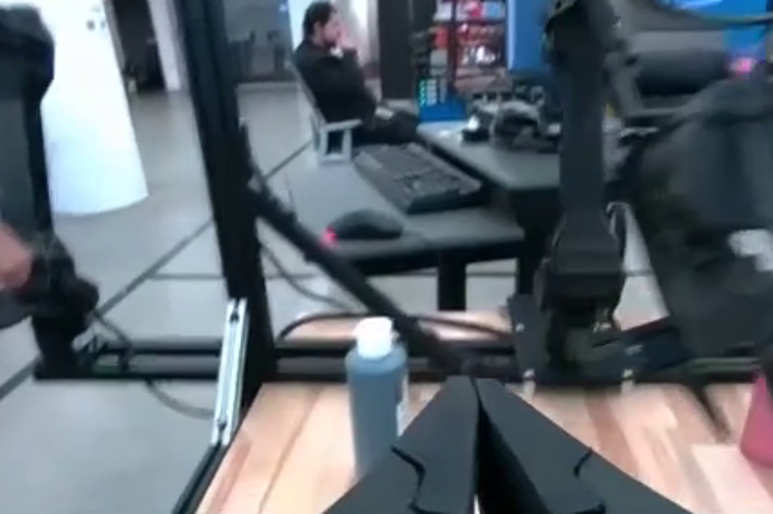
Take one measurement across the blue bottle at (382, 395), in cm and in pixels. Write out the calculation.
Real size ≈ 4.5 cm
Edges: (350, 398), (406, 393)
Size in the image = √((406 − 350)² + (398 − 393)²) = 56 px
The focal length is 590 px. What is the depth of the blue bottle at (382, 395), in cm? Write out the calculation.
Distance = focal length × real size ÷ size in the image = 590 × 4.5 ÷ 56 = 47.4 cm
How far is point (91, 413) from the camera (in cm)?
202.4
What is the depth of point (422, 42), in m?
4.044
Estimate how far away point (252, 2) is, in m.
4.716
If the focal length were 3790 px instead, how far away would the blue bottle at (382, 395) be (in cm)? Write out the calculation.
Distance = focal length × real size ÷ size in the image = 3790 × 4.5 ÷ 56 = 304.6 cm
